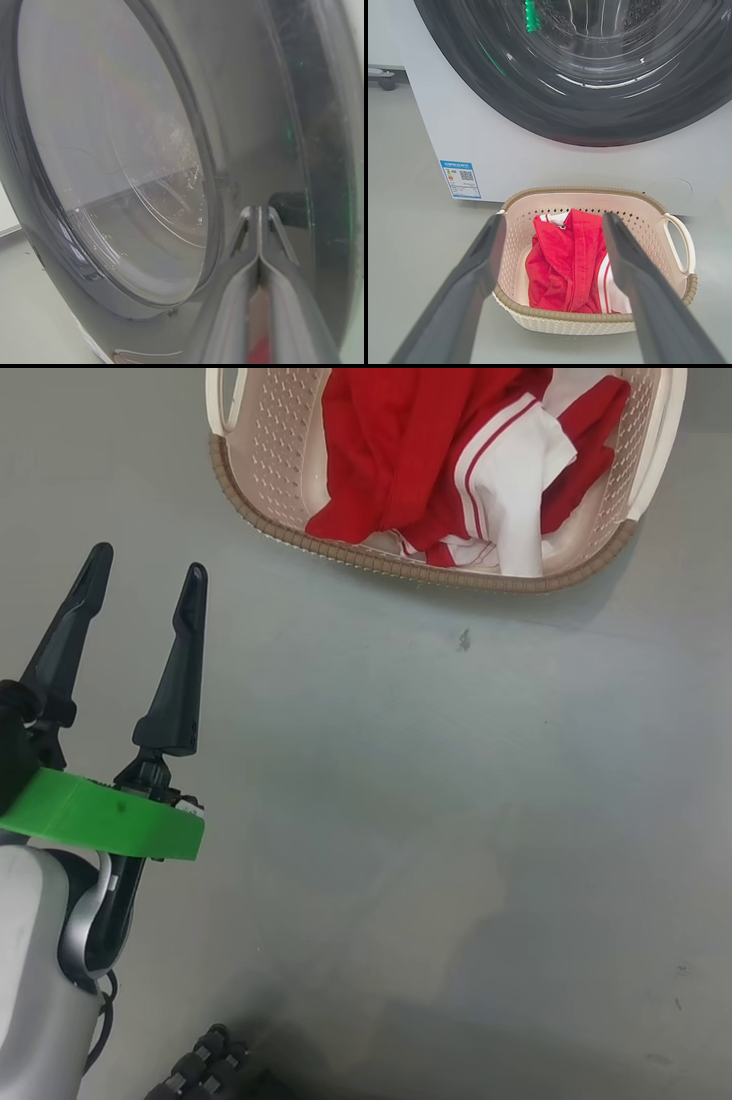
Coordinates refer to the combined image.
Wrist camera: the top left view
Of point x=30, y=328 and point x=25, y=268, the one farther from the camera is point x=25, y=268.
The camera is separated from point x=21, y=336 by 68.7cm.
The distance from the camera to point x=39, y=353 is 64.0cm.
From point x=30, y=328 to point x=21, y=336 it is 2.5cm.
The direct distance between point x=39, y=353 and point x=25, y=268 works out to 35.4cm.
